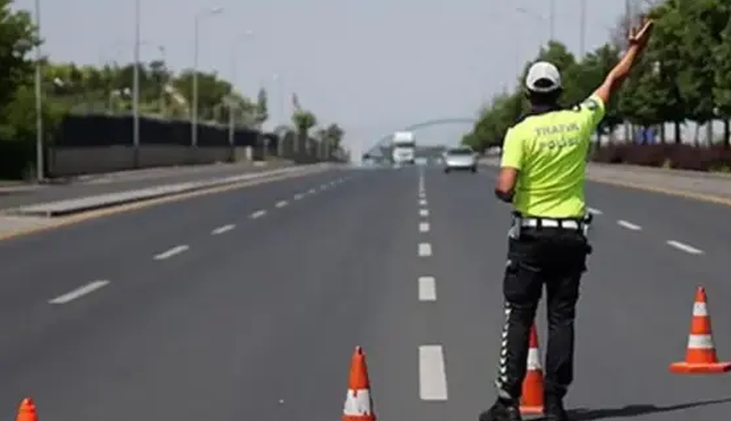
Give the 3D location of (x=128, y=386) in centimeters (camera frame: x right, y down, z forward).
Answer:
(-156, 115, 1195)

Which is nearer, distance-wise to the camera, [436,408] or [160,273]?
[436,408]

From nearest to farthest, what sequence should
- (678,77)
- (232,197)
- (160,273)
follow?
(160,273), (232,197), (678,77)

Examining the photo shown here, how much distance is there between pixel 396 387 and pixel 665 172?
191ft

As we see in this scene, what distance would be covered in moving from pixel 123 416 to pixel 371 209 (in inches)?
1181

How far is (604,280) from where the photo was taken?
67.7 feet

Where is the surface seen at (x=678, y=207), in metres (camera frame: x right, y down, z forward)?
(7.17, -0.06, 41.78)

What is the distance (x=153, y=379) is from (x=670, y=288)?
8.58 meters

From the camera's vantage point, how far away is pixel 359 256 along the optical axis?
24544mm

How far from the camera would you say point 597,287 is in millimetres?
19700

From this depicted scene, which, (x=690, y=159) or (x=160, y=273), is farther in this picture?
(x=690, y=159)

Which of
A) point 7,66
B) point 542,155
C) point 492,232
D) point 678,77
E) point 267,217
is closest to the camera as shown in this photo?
point 542,155

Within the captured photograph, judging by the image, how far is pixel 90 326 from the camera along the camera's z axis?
51.3ft

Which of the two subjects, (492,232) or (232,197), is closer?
(492,232)

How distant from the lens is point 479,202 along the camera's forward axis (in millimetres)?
44479

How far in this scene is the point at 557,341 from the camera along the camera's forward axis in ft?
33.3

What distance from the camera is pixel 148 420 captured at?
10.5 m

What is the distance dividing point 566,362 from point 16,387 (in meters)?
3.88

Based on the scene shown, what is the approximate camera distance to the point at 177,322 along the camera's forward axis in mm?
15943

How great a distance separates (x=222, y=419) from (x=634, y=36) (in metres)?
3.30

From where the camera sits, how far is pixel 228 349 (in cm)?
1400

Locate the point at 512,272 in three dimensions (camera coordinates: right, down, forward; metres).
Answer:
(0.81, 0.34, 10.07)

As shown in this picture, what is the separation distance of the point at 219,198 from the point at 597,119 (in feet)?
126
